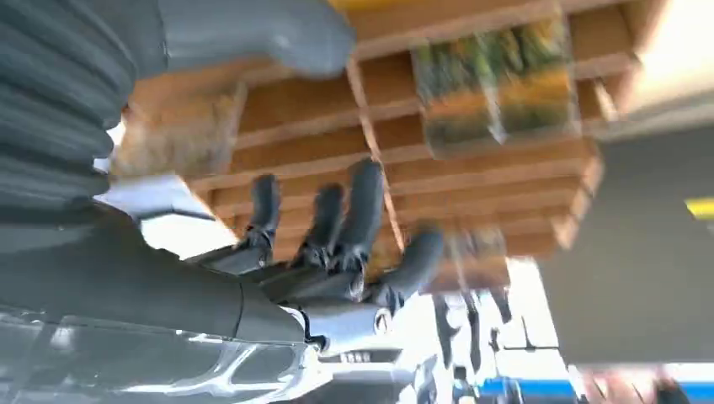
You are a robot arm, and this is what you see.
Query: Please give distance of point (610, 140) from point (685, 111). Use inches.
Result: around 2.7 in
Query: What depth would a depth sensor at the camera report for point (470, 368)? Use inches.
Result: around 74.2 in
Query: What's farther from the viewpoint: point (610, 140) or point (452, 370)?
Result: point (452, 370)
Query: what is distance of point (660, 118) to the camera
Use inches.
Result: around 15.1 in
